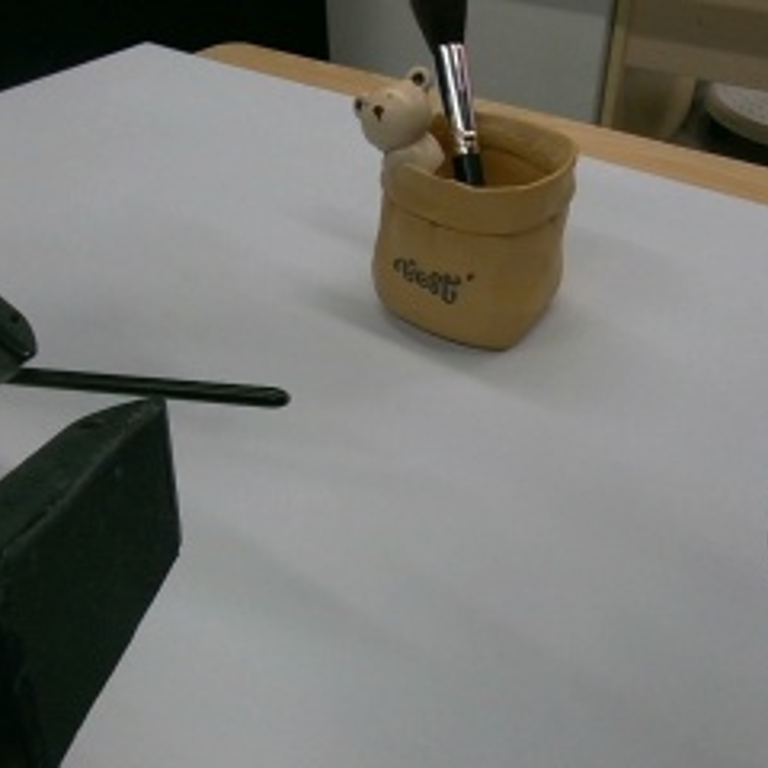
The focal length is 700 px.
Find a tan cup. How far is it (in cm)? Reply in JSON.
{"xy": [465, 267], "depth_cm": 27.4}
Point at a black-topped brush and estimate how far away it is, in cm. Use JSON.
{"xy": [449, 33], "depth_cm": 28.8}
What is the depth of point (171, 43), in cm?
131.8
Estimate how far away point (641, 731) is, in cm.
18.4
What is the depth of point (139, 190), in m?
0.423
